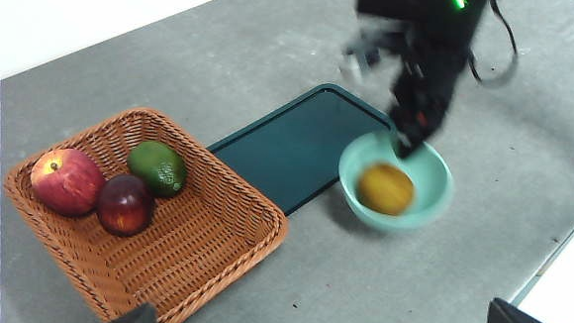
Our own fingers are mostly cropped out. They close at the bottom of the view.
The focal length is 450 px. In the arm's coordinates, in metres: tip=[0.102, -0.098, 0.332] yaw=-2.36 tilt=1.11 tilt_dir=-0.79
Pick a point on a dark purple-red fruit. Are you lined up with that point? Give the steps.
Dark purple-red fruit: pixel (125, 206)
Going straight down, the gripper lands: below the image
Error right in the image ≈ -0.217 m
Error up in the image ≈ 0.269 m
Image right, in the arm's axes = (cos(yaw), sin(yaw)) = (cos(-2.36), sin(-2.36)) = (-0.710, -0.704)
Image up, in the arm's axes = (-sin(yaw), cos(yaw)) = (0.704, -0.710)
Move = error right * image right + error up * image up = -0.217 * (-0.710, -0.704) + 0.269 * (0.704, -0.710) = (0.343, -0.038) m
New position = tip + move = (0.102, -0.098) + (0.343, -0.038) = (0.445, -0.136) m
Distance to move = sqrt(0.343^2 + (-0.038)^2) = 0.345 m
Lined up (within 0.02 m)? 0.345 >= 0.02, so no
